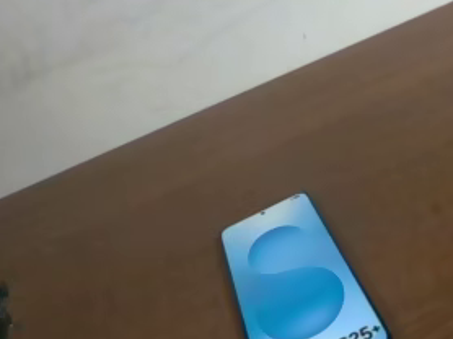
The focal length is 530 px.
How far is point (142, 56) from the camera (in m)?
0.599
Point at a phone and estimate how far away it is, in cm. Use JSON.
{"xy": [316, 330], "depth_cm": 29.6}
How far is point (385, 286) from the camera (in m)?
0.317
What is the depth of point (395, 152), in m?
0.424
